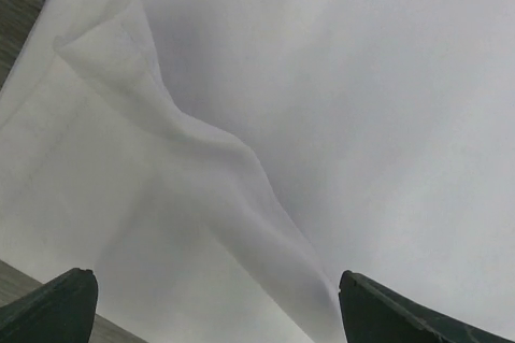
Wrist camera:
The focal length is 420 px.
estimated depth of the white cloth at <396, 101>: 17.8 centimetres
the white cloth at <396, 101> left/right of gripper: Right
